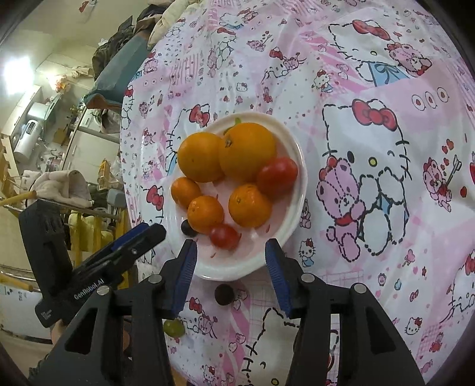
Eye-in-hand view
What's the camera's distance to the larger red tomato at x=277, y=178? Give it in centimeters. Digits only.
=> 14.6
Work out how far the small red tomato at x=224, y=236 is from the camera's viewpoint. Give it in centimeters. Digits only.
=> 17.9
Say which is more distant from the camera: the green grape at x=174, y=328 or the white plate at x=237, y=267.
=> green grape
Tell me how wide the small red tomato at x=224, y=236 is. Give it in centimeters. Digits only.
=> 3.3
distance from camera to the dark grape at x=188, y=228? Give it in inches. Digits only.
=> 8.8
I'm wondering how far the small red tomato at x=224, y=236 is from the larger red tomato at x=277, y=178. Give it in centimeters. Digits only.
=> 7.7
